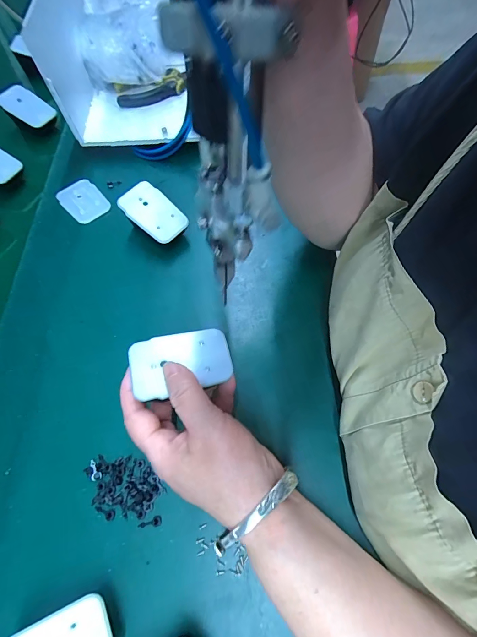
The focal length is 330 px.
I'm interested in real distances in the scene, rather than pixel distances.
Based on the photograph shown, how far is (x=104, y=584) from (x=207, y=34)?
1.059ft

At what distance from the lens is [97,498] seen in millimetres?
257

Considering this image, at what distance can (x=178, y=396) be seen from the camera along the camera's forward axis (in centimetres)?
20.3

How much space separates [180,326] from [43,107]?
1.351 ft

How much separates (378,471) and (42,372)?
299 millimetres

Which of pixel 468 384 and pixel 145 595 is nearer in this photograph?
pixel 468 384

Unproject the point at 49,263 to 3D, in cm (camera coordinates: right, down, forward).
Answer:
(-21.4, -6.2, 37.3)

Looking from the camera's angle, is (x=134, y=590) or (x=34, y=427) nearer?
(x=134, y=590)

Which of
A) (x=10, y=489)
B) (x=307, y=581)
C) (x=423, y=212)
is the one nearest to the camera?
(x=307, y=581)

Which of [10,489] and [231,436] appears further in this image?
[10,489]

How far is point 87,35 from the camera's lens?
428 mm

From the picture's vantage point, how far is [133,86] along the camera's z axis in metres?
0.45

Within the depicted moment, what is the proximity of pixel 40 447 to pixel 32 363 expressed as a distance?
81 millimetres

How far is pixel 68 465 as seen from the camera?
272 mm

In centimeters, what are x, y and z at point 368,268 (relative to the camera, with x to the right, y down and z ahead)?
(9.7, -3.7, 24.1)

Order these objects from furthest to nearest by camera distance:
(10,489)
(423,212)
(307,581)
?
(10,489)
(423,212)
(307,581)

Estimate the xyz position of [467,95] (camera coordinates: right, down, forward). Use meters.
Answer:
(0.132, -0.128, 0.186)

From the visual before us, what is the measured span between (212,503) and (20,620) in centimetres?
18.1

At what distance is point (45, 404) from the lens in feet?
0.97

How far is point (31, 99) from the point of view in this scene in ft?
1.57

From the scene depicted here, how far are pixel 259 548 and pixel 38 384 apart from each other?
0.25 m

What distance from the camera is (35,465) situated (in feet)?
0.89

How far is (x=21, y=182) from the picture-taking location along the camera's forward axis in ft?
1.46
